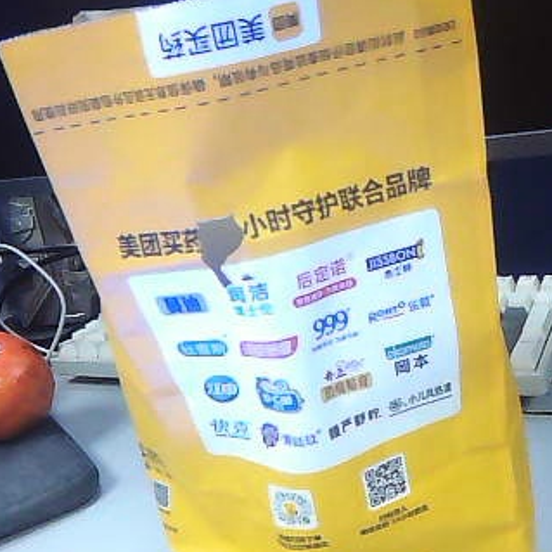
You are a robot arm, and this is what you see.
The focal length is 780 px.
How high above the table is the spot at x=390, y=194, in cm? 21 centimeters
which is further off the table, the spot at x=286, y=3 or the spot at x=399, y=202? The spot at x=286, y=3
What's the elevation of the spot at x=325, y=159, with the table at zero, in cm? 22 centimeters
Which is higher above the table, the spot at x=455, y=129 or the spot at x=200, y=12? The spot at x=200, y=12
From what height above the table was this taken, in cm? 26 centimeters
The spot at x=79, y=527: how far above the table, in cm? 0 centimeters
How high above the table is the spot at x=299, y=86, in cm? 25 centimeters
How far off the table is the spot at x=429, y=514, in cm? 7 centimeters
